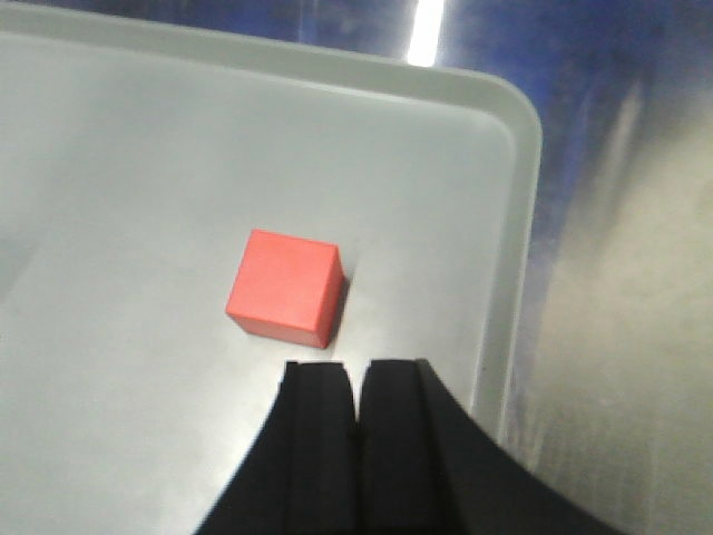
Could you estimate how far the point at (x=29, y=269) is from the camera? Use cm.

25.4 cm

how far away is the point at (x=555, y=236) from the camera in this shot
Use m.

0.252 m

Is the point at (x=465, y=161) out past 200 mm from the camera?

yes

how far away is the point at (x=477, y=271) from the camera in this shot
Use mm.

243 mm

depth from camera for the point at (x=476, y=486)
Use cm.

7.3 cm

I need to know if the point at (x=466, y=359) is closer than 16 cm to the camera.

no

